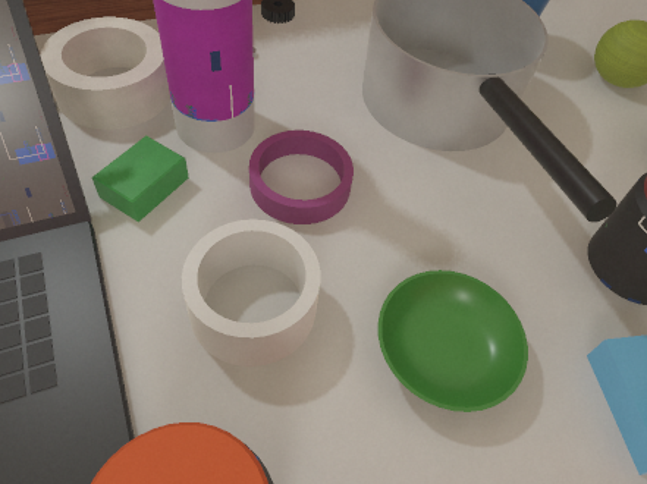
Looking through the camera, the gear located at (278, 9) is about 0.64 m away.
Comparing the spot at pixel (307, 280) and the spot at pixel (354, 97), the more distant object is the spot at pixel (354, 97).
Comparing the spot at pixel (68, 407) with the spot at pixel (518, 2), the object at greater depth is the spot at pixel (518, 2).
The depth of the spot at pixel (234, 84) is 0.46 m.
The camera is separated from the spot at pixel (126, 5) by 0.70 m.
